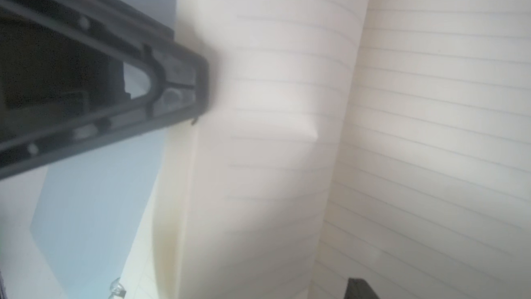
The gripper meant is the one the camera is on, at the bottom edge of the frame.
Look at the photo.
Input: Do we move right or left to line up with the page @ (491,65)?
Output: Right.
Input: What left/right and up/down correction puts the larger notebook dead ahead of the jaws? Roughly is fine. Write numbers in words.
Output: Right five centimetres; up three centimetres.
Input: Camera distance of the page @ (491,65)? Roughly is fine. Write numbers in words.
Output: Nine centimetres.
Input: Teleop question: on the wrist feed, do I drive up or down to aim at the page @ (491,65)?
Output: Up.
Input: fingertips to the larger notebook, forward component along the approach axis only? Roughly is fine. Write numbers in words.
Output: Three centimetres.
